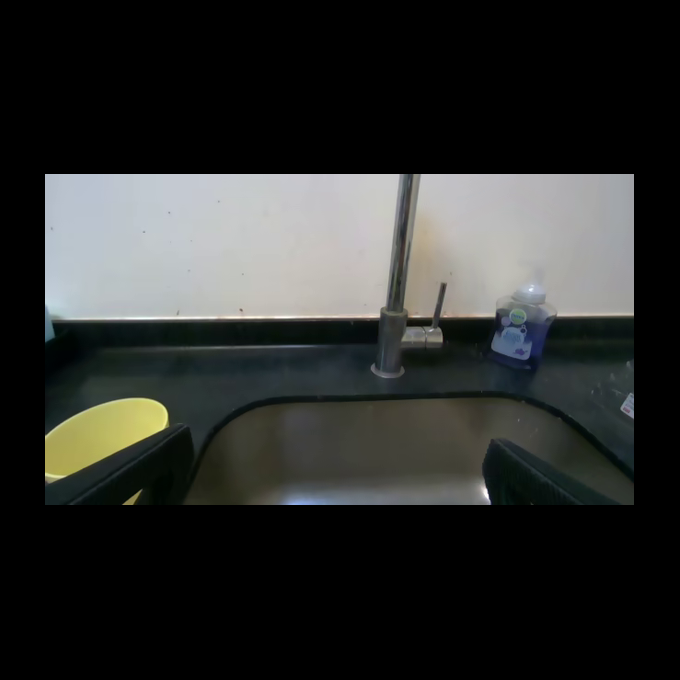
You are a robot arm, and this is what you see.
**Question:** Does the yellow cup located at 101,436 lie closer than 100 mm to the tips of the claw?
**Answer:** No.

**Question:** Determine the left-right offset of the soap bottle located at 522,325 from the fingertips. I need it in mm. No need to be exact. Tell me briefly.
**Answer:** Roughly 233 mm right for the soap bottle located at 522,325.

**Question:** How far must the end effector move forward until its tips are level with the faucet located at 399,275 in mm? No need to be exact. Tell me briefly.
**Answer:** Roughly 289 mm.

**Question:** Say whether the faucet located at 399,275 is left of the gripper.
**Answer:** No.

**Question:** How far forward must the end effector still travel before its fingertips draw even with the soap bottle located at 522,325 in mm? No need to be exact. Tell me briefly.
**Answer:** About 307 mm along the axis.

